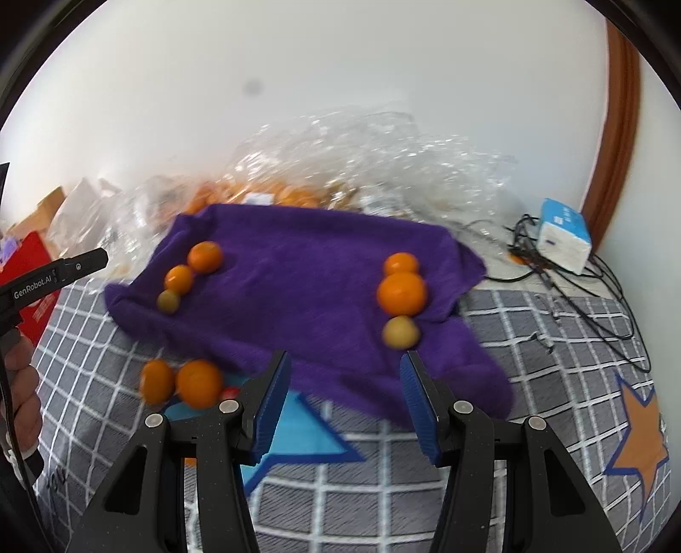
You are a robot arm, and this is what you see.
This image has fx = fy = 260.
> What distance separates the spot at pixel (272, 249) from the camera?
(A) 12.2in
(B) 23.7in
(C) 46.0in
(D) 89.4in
(A)
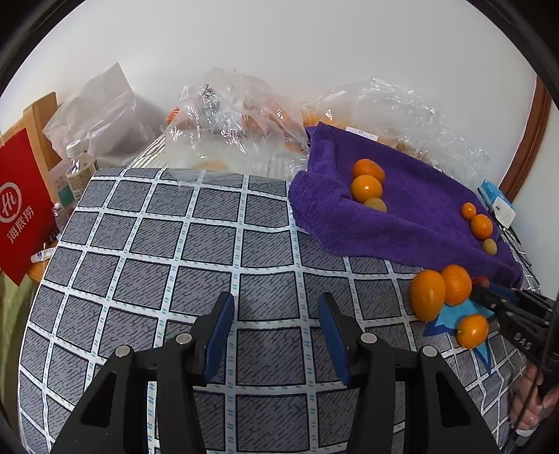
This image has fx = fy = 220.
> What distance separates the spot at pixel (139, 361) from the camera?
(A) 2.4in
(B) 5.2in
(A)
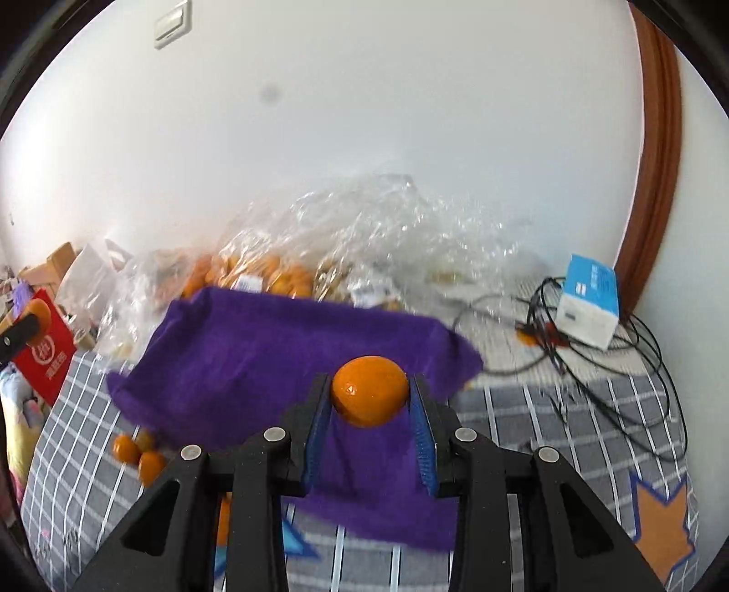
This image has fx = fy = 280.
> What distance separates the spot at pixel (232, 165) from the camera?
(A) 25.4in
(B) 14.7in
(B)
